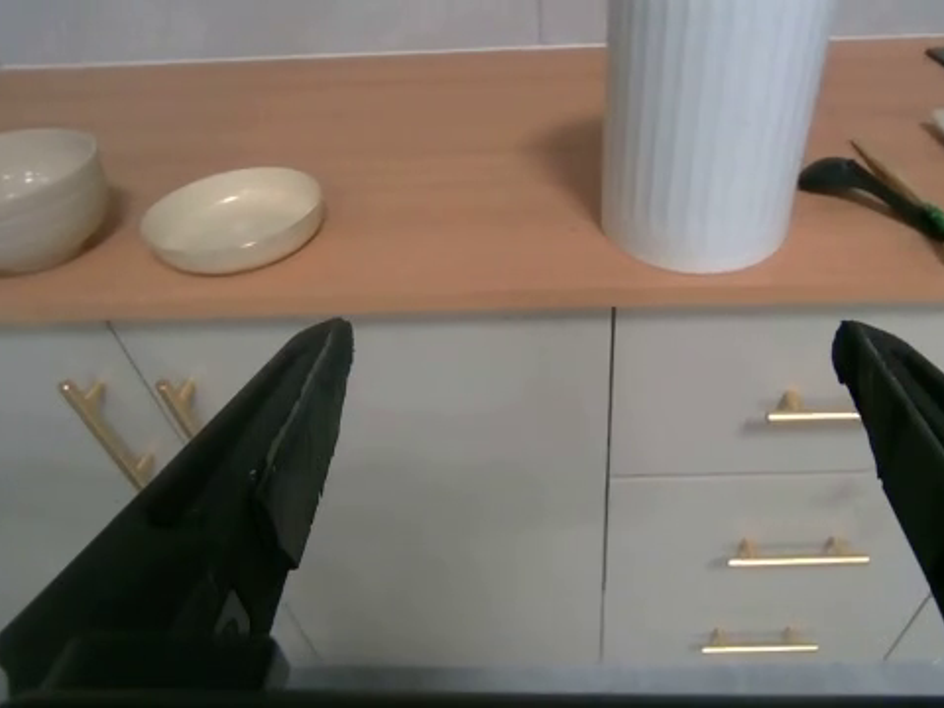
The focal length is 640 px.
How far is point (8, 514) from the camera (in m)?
0.601
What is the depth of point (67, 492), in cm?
57.6
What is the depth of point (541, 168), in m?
0.540
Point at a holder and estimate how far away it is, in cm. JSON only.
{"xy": [714, 120], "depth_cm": 35.4}
